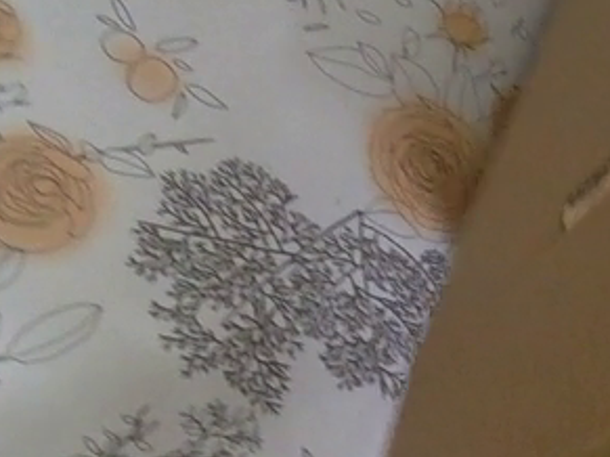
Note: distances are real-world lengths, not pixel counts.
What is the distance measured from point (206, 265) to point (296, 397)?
36 millimetres

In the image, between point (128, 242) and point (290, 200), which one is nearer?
point (128, 242)

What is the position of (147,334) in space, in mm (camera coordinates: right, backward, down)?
(-33, -170, 22)

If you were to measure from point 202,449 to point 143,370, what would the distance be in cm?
2.0

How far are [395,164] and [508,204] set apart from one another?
0.042 m

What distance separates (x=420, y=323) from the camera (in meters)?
0.202

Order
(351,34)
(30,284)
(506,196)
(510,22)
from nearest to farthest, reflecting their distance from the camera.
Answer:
(30,284)
(506,196)
(351,34)
(510,22)

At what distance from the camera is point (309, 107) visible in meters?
0.214

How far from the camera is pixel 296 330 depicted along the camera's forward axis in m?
0.186

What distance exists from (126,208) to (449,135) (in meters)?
0.098

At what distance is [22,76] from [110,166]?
0.089ft

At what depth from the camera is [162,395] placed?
166mm

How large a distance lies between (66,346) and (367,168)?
9.2 centimetres

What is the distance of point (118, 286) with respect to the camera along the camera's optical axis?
17.2 centimetres

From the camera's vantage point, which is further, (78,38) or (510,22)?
(510,22)

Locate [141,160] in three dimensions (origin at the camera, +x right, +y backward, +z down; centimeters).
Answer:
(-3.7, -18.6, -1.5)

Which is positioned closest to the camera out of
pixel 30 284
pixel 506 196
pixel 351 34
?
pixel 30 284

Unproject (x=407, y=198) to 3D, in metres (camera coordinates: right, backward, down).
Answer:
(0.027, -0.216, -0.008)

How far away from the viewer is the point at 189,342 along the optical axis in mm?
174

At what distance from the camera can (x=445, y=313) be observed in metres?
0.188

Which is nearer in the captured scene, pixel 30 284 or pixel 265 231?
pixel 30 284

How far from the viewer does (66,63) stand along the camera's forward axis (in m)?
0.188

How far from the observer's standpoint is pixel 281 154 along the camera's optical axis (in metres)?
0.204
